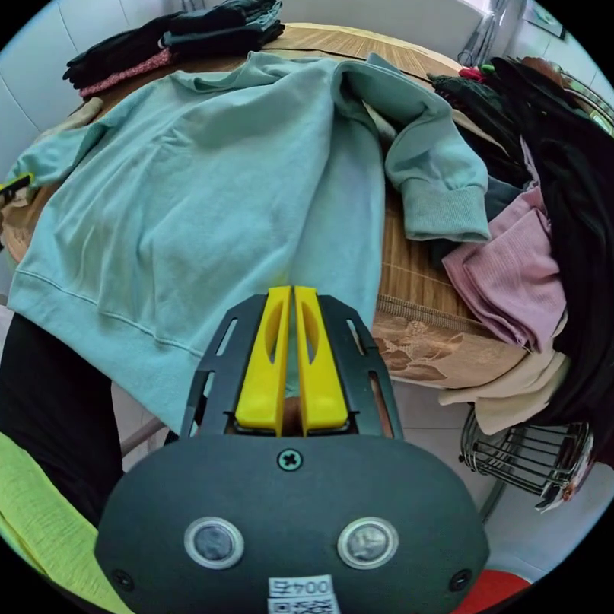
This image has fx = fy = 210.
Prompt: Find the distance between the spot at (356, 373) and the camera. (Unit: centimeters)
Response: Its depth is about 7.4 cm.

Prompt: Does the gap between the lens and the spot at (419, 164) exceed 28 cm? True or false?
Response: False

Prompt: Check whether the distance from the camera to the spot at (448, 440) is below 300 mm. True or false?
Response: False

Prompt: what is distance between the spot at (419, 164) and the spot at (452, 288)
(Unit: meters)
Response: That's roughly 0.131 m.

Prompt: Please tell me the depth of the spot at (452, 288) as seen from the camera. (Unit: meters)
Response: Somewhere near 0.175 m.

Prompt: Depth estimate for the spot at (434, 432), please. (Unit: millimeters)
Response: Approximately 620 mm.

